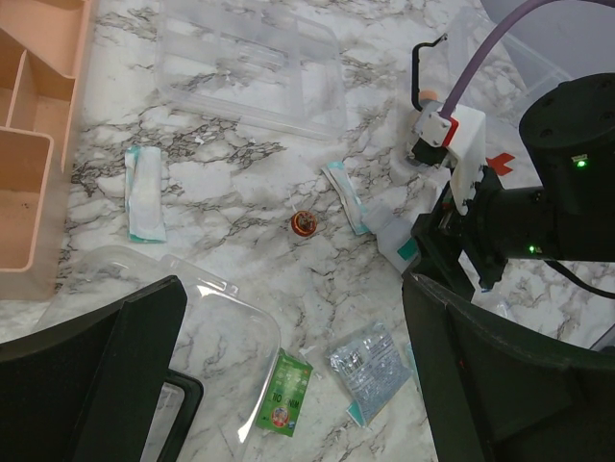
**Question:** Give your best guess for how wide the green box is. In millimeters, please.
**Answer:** 31 millimetres

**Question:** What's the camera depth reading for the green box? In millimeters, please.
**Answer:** 295 millimetres

